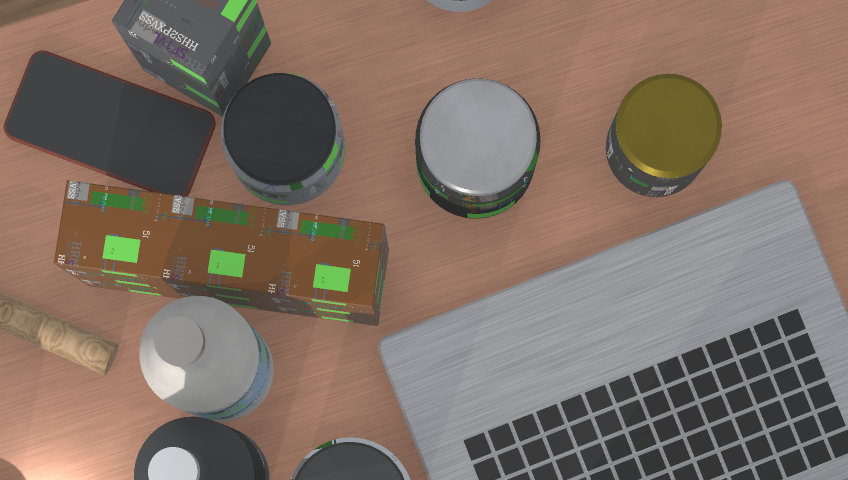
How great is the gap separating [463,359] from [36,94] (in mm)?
373

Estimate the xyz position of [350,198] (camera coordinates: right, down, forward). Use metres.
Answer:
(-0.055, -0.031, 1.763)

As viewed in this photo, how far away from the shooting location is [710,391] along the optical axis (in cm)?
173.3

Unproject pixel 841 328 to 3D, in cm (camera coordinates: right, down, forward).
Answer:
(30.5, 6.5, 173.9)

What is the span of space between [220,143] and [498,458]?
31.2 cm

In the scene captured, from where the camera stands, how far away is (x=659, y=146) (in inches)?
65.17

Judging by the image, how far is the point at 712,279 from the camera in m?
1.74

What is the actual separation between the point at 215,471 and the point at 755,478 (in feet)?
1.42

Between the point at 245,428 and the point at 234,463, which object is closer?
the point at 234,463

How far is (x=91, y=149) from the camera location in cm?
176.0

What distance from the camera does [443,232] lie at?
5.774 feet

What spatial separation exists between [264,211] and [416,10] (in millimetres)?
258

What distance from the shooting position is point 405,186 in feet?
5.79

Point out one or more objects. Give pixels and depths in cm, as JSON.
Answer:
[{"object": "jar", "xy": [283, 138], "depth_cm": 166.6}]

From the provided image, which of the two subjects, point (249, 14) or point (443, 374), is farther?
point (443, 374)

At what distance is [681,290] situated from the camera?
1.74m

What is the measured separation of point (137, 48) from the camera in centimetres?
166.1
